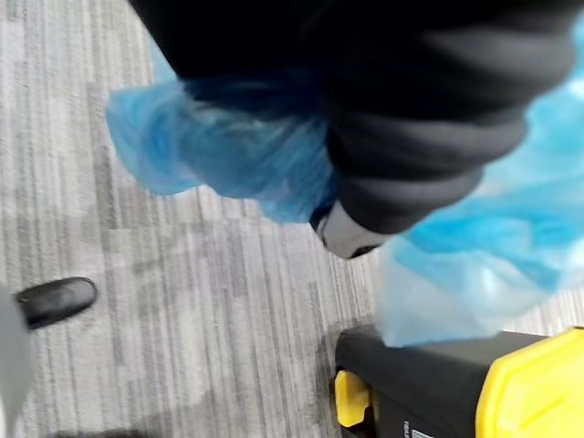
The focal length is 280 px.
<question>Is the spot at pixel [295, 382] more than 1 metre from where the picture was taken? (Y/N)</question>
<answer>N.</answer>
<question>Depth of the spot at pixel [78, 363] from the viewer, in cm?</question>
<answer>48.8 centimetres.</answer>
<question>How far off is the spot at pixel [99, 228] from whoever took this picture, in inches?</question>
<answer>20.7 inches.</answer>
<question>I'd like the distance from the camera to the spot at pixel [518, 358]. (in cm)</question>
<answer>34.5 centimetres.</answer>
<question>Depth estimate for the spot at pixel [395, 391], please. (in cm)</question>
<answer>47.1 centimetres.</answer>
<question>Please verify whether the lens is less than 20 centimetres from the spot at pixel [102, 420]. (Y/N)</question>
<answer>N.</answer>
